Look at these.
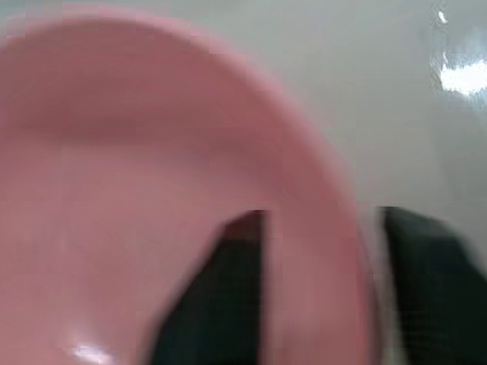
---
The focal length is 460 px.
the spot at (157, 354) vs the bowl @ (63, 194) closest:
spot at (157, 354)
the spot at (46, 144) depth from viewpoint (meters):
0.137
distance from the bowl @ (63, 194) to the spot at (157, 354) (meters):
0.090
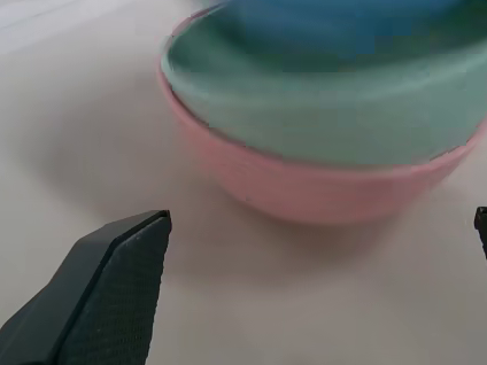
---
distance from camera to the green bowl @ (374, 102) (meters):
0.123
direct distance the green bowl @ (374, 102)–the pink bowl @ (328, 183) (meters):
0.028
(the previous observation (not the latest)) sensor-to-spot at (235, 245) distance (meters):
0.079
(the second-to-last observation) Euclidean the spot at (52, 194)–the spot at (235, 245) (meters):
0.086
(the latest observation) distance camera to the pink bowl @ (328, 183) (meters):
0.135
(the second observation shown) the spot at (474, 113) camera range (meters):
0.141
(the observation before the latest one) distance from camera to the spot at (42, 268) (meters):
0.147
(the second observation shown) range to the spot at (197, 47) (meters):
0.194
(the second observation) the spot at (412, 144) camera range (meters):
0.133
